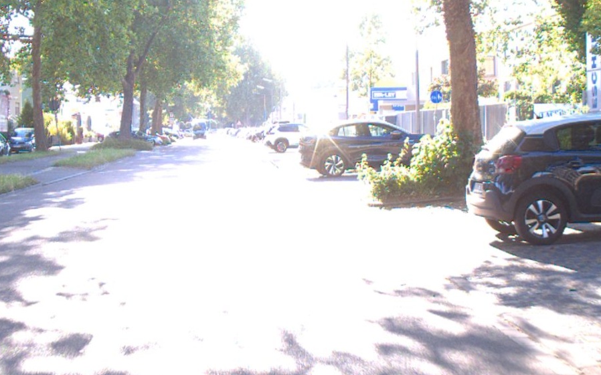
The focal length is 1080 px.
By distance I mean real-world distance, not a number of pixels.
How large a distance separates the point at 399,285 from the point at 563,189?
4088mm

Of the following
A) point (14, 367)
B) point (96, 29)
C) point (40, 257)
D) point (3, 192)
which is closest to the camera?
point (14, 367)

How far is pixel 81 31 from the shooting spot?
175 ft

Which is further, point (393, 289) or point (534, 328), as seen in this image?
point (393, 289)

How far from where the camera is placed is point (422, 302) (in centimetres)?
943

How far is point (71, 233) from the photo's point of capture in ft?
49.1

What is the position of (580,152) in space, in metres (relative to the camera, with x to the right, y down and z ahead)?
(3.42, -0.41, 13.37)

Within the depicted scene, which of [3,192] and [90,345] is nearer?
[90,345]

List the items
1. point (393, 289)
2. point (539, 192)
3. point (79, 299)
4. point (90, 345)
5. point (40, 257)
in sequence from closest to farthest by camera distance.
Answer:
point (90, 345)
point (79, 299)
point (393, 289)
point (40, 257)
point (539, 192)

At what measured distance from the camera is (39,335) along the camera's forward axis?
24.8ft

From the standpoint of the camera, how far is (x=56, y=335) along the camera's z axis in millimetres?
7621

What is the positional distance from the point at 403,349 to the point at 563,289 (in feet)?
9.46

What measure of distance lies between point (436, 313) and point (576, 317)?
1.07 m

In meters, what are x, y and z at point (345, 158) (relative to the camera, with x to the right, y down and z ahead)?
(1.34, -0.83, 32.75)

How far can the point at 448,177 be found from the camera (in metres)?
20.4

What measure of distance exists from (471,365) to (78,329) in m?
2.82

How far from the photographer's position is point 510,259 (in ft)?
38.9

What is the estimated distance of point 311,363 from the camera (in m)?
6.80

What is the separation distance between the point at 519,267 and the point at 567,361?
4.11 meters

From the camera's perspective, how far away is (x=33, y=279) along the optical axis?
1042 cm

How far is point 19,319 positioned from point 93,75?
56196mm

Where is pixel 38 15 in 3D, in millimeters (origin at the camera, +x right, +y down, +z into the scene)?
(-12873, -8044, 52280)

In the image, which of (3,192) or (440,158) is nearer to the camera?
(440,158)
